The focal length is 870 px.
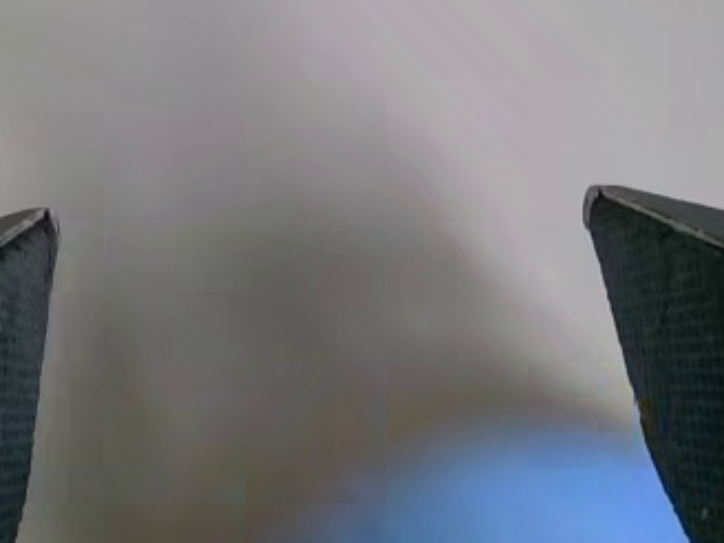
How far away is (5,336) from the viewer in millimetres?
80

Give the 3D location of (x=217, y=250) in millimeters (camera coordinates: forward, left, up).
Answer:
(176, 29, 4)

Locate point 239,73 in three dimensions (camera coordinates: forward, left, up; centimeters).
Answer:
(19.5, 2.8, 4.5)

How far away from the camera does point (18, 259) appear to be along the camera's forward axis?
8.5 cm

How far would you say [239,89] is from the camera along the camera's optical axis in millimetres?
194

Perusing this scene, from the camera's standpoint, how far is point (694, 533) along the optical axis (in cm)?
8.8

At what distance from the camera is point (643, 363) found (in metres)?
0.096

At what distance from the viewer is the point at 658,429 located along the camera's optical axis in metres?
0.093

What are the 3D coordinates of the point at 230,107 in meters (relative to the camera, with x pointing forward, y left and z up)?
(0.191, 0.029, 0.037)

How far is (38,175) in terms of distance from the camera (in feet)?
0.520

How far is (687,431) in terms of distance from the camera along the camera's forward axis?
0.286 feet

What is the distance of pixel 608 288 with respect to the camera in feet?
0.343
